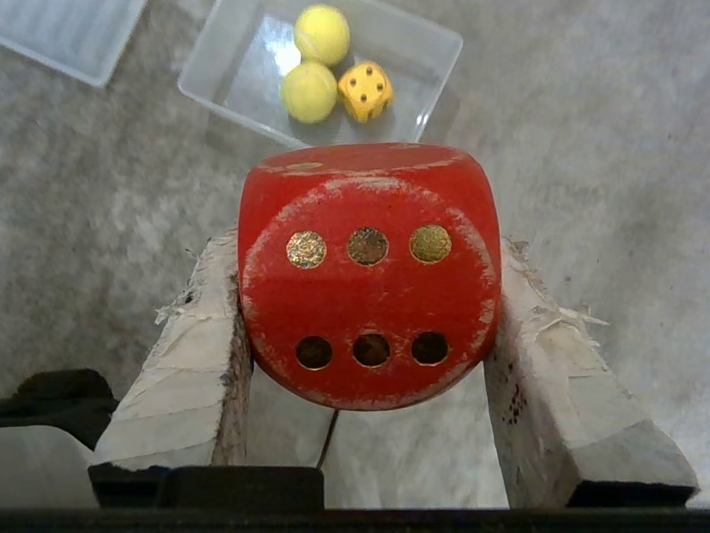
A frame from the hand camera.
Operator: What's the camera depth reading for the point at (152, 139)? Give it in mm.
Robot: Around 587 millimeters.
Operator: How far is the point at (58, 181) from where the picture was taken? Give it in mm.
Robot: Around 584 millimeters.
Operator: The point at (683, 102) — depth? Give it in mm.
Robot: Around 598 millimeters.
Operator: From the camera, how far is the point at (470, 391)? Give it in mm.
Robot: Around 579 millimeters.
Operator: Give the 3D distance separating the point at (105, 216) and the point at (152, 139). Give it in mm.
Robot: Around 115 millimeters.
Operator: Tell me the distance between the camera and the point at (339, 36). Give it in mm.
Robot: Around 535 millimeters.
